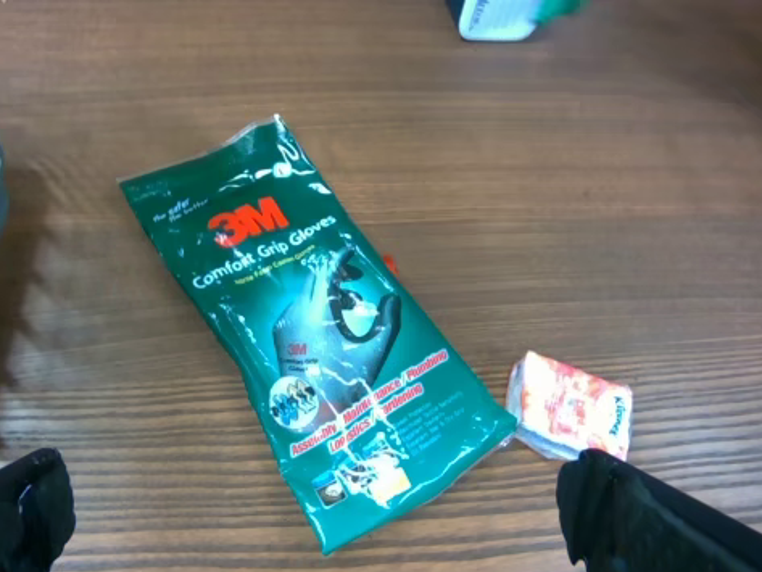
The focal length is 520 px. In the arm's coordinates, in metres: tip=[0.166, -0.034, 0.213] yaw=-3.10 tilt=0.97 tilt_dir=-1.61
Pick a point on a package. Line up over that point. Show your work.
Package: at (381, 416)
Going straight down, the gripper lands at: (272, 548)
Offset right in the image ≈ 0.060 m
Offset up in the image ≈ 0.072 m
Image right, in the arm's axes = (cos(yaw), sin(yaw)) = (cos(-3.10), sin(-3.10)) = (-0.999, -0.042)
Image up, in the arm's axes = (-sin(yaw), cos(yaw)) = (0.042, -0.999)
Move = offset right × image right + offset up × image up = 0.060 × (-0.999, -0.042) + 0.072 × (0.042, -0.999) = (-0.057, -0.074) m
Target = tip + move = (0.166, -0.034) + (-0.057, -0.074) = (0.109, -0.108) m
Length of the move = √((-0.057)² + (-0.074)²) = 0.093 m
Lined up to begin with (within 0.02 m)? 0.093 ≥ 0.02, so no
